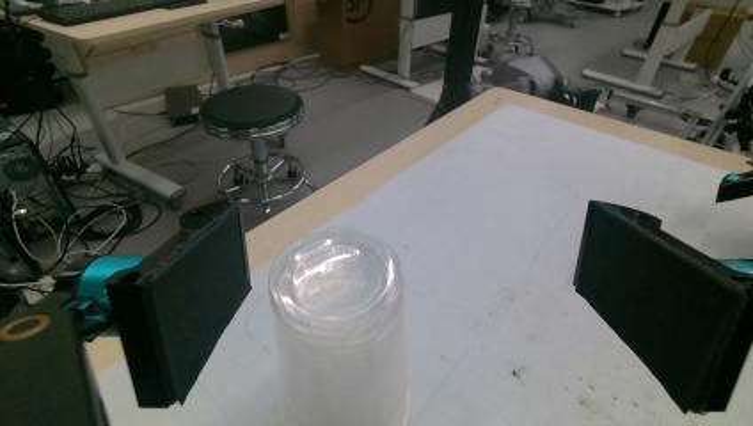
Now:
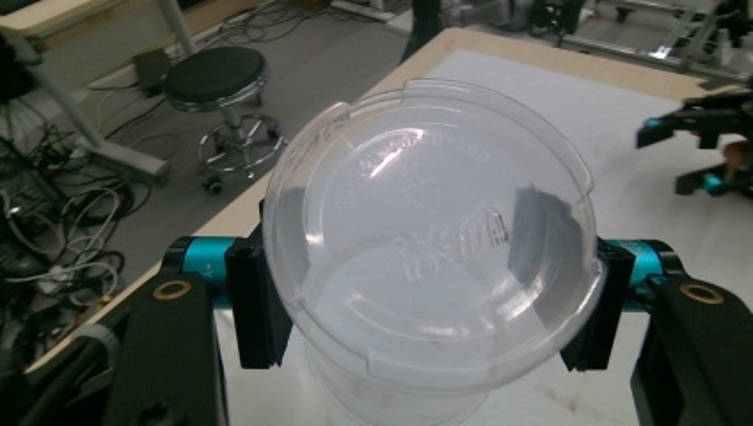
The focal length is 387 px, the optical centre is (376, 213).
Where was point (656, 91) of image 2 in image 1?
[707, 161]
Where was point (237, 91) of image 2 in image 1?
[270, 125]
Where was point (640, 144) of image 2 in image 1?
[719, 199]
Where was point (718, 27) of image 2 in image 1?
[725, 131]
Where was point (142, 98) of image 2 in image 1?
[168, 126]
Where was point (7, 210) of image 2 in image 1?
[14, 210]
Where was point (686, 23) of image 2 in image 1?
[693, 126]
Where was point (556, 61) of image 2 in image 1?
[603, 125]
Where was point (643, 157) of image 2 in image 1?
[711, 217]
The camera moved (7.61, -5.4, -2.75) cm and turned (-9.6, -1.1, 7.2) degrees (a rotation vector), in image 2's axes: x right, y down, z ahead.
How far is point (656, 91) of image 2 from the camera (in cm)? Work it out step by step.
Same point in image 1: (707, 161)
Lens distortion: small
Corrected for the turn = (707, 161) rotated by (9.6, 1.1, -7.2) degrees = (722, 46)
Parallax in x = 722 - 656 = 66 px
Pixels from centre = 722 - 376 = 346 px
Depth = (focal length × move right - pixels from centre × move ahead) / parallax = (387 × 7.61 - 346 × (-2.75)) / 66 = (2945.07 - (-951.5)) / 66 = 3896.57 / 66 = 59.0 cm
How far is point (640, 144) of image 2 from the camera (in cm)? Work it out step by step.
Same point in image 1: (719, 199)
Lens distortion: small
Corrected for the turn = (719, 199) rotated by (9.6, 1.1, -7.2) degrees = (734, 86)
Parallax in x = 734 - 640 = 94 px
Pixels from centre = 734 - 376 = 358 px
Depth = (focal length × move right - pixels from centre × move ahead) / parallax = (387 × 7.61 - 358 × (-2.75)) / 94 = (2945.07 - (-984.5)) / 94 = 3929.57 / 94 = 41.8 cm
